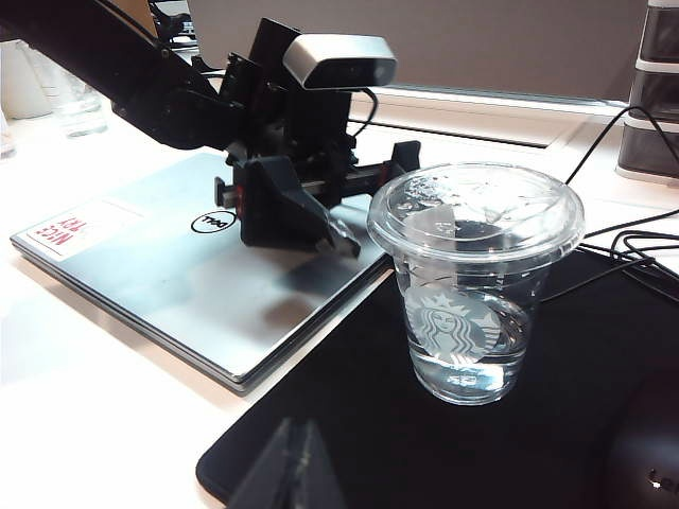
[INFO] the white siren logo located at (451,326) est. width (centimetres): 4.4
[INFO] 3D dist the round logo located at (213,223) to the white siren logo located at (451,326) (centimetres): 27.2
